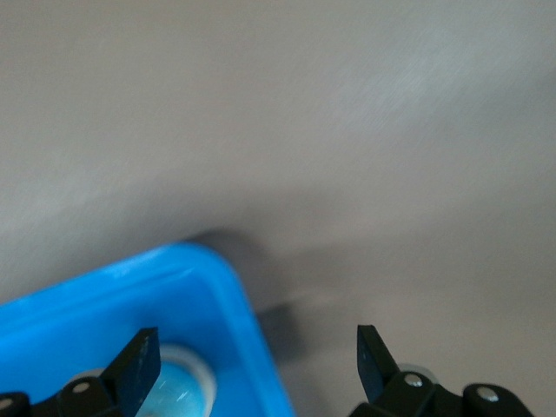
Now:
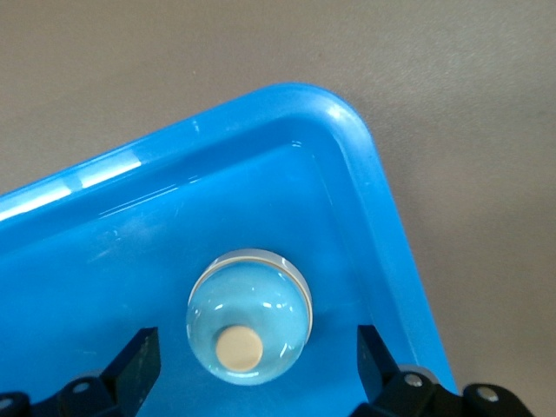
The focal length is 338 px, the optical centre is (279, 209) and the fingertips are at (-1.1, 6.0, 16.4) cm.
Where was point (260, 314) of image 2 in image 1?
[158, 410]
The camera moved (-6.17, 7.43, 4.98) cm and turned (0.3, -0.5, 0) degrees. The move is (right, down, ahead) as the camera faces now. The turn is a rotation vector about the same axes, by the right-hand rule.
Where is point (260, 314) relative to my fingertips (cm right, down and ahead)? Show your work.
Same point in image 1: (158, 410)
Lens distortion: small
With the camera's turn undone = (158, 410) rotated by (-0.3, 0.5, 0) degrees = (161, 412)
Disparity in x = 161 - 260 = -99 px
Pixels from centre = 161 - 279 = -118 px
Depth = (focal length * move right - pixels from centre * move ahead) / disparity = (338 * (-6.17) - (-118) * 4.98) / (-99) = (-2085.46 - (-587.64)) / (-99) = -1497.82 / (-99) = 15.1 cm
Right of the camera = (x - centre x) * depth / focal length = (260 - 279) * 15.1 / 338 = -0.8 cm
Down from the camera = (y - centre y) * depth / focal length = (314 - 209) * 15.1 / 338 = 4.7 cm
From the fingertips = (right, down, depth) - fingertips = (-0.8, 4.7, 15.1) - (-1.1, 6.0, 16.4) = (0.3, -1.3, -1.3) cm
Between the fingers? maybe
